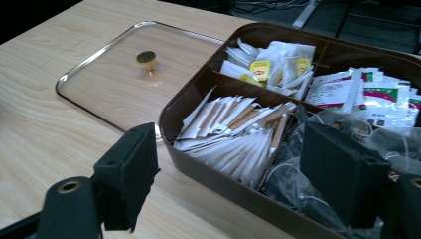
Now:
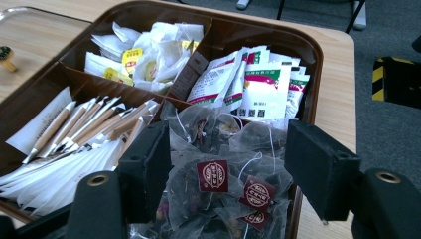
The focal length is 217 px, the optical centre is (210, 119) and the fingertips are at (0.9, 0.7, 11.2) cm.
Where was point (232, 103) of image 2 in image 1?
[358, 111]
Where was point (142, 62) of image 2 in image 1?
[274, 72]
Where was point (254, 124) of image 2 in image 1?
[385, 130]
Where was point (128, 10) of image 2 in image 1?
[251, 29]
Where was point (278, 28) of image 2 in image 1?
[389, 53]
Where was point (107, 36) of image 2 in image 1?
[236, 49]
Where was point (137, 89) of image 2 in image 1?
[274, 92]
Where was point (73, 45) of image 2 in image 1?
[217, 54]
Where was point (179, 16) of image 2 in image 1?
[292, 37]
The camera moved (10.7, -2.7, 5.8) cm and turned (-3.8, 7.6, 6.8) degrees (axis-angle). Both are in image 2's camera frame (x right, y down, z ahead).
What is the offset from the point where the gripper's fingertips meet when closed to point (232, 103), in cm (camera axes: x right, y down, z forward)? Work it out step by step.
In image 1: (358, 111)
Lens distortion: small
With the camera's turn undone = (358, 111) rotated by (3.8, -7.6, -6.8) degrees = (317, 83)
Shift in x = 317 - 232 = 85 px
Pixels from centre = 317 - 210 = 107 px
Depth = (focal length * move right - pixels from centre * move ahead) / shift = (217 * 10.7 - 107 * 5.8) / 85 = (2321.9 - 620.6) / 85 = 1701.3 / 85 = 20.0 cm
Right of the camera = (x - centre x) * depth / focal length = (232 - 210) * 20.0 / 217 = 2.0 cm
Down from the camera = (y - centre y) * depth / focal length = (103 - 119) * 20.0 / 217 = -1.5 cm
From the fingertips = (right, down, depth) - fingertips = (2.0, -1.5, 20.0) - (0.9, 0.7, 11.2) = (1.1, -2.2, 8.8) cm
Would the fingertips close on that exact spot? no
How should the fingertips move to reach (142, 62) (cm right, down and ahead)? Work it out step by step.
In image 1: (274, 72)
Lens distortion: small
With the camera's turn undone = (274, 72) rotated by (3.8, -7.6, -6.8) degrees = (238, 53)
Shift in x = 238 - 142 = 96 px
Pixels from centre = 238 - 210 = 28 px
Depth = (focal length * move right - pixels from centre * move ahead) / shift = (217 * 10.7 - 28 * 5.8) / 96 = (2321.9 - 162.4) / 96 = 2159.5 / 96 = 22.5 cm
Right of the camera = (x - centre x) * depth / focal length = (142 - 210) * 22.5 / 217 = -7.1 cm
Down from the camera = (y - centre y) * depth / focal length = (62 - 119) * 22.5 / 217 = -5.9 cm
From the fingertips = (right, down, depth) - fingertips = (-7.1, -5.9, 22.5) - (0.9, 0.7, 11.2) = (-8.0, -6.6, 11.3) cm
Would the fingertips close on that exact spot? no
